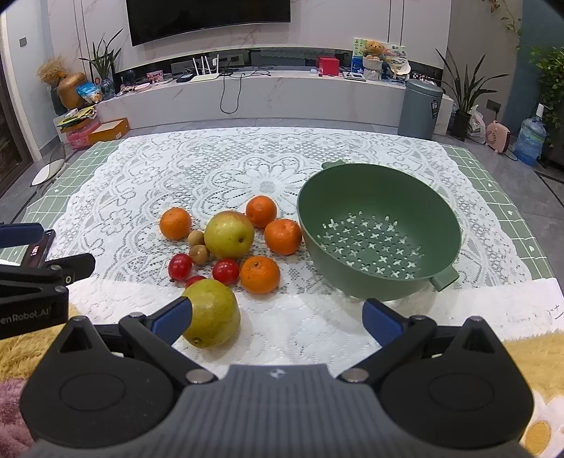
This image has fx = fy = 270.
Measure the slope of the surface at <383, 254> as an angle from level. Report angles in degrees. 1
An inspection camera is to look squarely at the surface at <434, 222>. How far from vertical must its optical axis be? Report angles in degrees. 75
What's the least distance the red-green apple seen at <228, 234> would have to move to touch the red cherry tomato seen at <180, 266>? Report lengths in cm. 2.5
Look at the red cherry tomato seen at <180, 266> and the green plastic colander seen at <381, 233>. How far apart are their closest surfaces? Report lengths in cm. 13.5
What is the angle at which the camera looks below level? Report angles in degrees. 45
